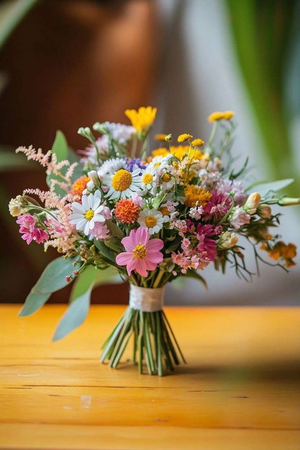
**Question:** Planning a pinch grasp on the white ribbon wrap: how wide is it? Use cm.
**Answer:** 2.7cm

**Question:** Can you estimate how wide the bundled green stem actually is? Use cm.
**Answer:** 8.4cm

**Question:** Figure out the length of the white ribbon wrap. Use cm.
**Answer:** 3.9cm

